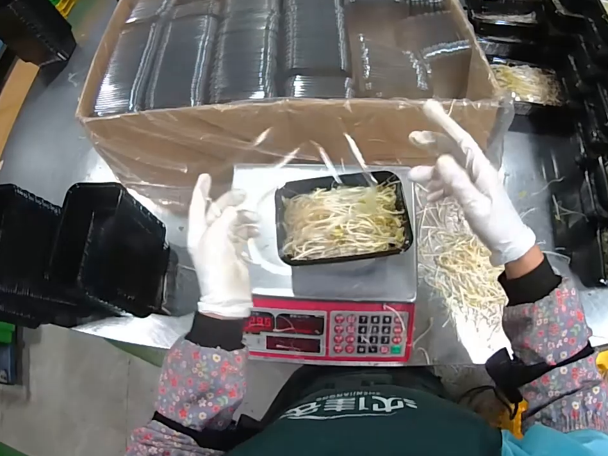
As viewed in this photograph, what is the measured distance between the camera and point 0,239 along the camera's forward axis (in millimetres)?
510

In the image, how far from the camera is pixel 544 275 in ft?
1.128

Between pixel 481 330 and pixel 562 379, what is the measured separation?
0.306 metres

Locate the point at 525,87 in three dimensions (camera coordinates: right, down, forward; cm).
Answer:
(46.8, -28.3, 69.5)

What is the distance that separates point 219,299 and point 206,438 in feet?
0.530

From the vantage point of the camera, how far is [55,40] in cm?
89.8

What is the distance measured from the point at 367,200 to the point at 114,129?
45.1 cm

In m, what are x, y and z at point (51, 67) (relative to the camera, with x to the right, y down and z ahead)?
(-0.782, -0.482, 0.964)

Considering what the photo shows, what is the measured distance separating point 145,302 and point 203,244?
0.271 metres

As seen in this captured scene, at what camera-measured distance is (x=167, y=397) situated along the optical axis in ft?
1.267

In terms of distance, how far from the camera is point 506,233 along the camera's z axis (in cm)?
34.3

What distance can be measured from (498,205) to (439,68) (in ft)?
1.234

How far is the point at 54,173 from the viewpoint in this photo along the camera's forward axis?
0.788m

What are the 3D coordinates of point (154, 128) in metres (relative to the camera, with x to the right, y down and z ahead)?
(-0.252, -0.166, 0.616)

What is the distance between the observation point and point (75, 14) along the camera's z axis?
1.162 meters

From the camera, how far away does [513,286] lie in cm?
37.2

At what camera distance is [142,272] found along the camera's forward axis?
59.5 centimetres
